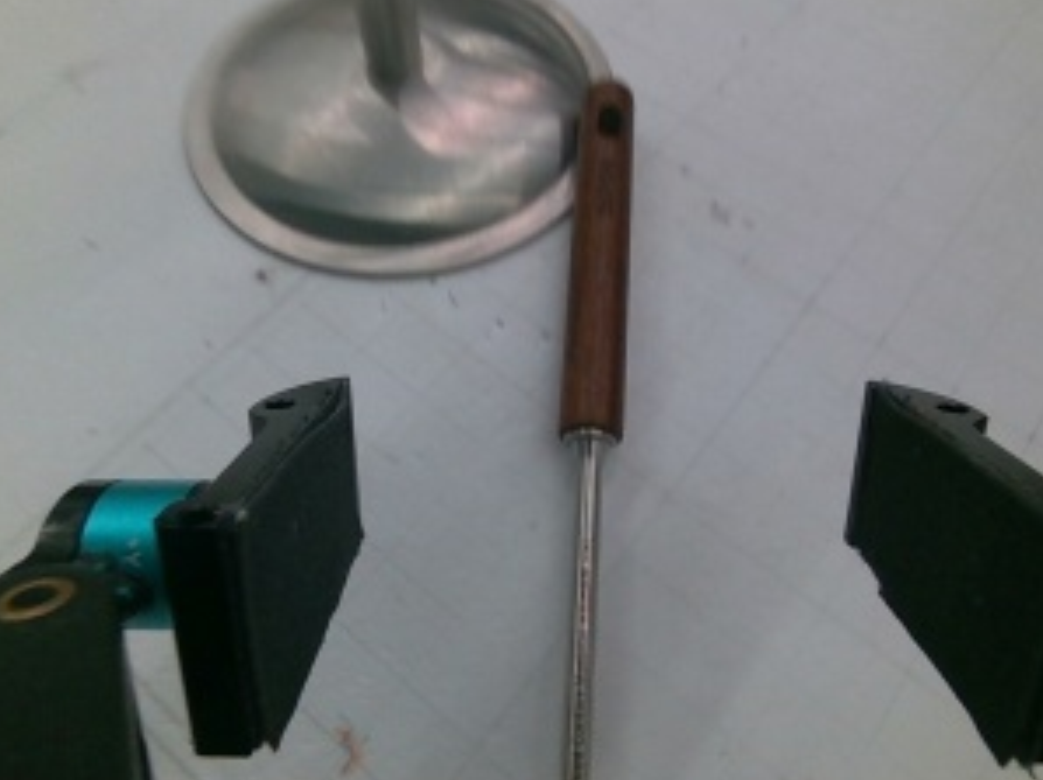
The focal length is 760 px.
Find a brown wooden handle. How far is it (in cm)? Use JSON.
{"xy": [607, 124], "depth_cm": 24.3}
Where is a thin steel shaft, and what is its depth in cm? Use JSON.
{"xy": [586, 438], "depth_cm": 20.3}
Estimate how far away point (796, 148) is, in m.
0.260
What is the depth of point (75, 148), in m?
0.256
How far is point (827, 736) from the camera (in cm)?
18.0
